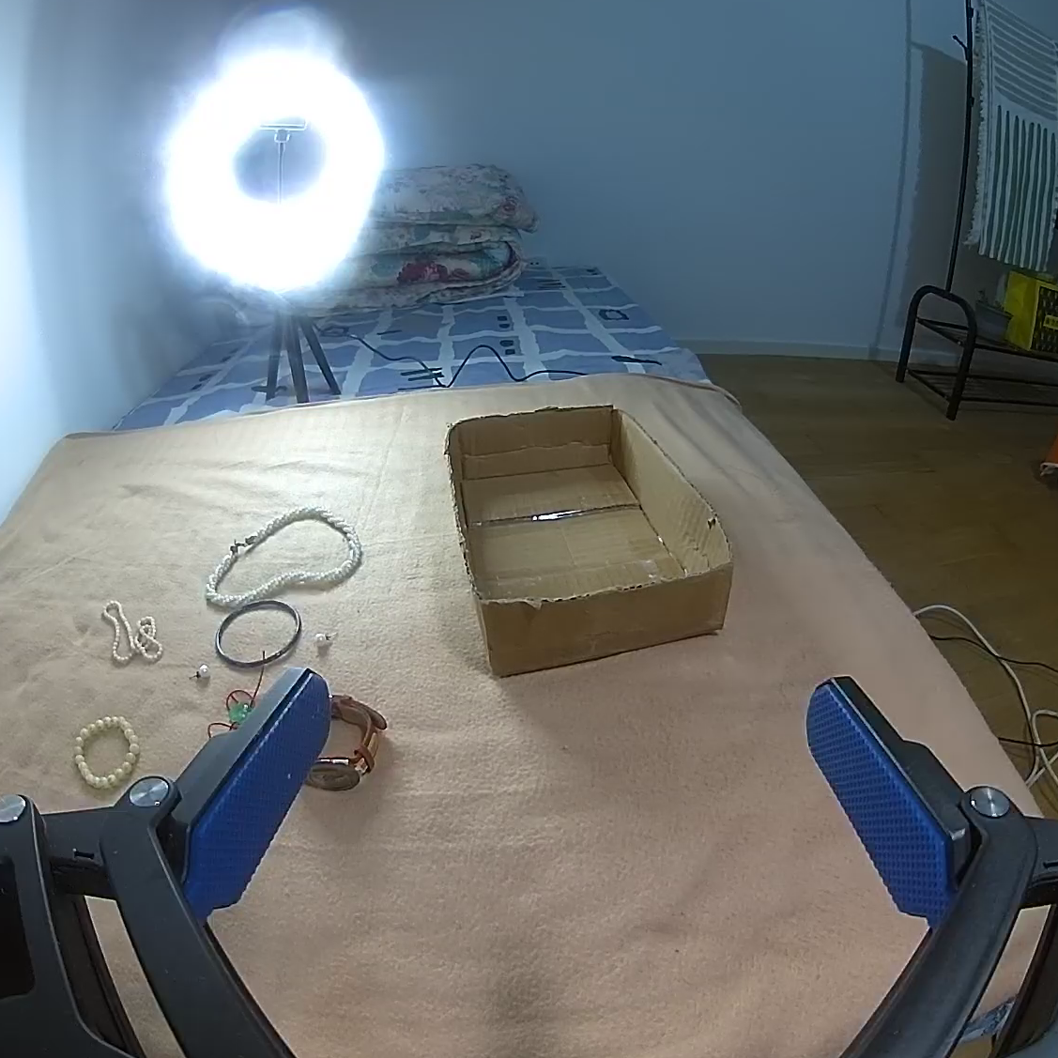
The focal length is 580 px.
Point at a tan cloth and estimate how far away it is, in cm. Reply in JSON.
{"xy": [614, 862], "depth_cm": 25.2}
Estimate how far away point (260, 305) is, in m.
1.171
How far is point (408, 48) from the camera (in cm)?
125.3
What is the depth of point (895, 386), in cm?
176.8
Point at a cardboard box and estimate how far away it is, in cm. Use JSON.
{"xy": [593, 548], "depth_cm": 46.5}
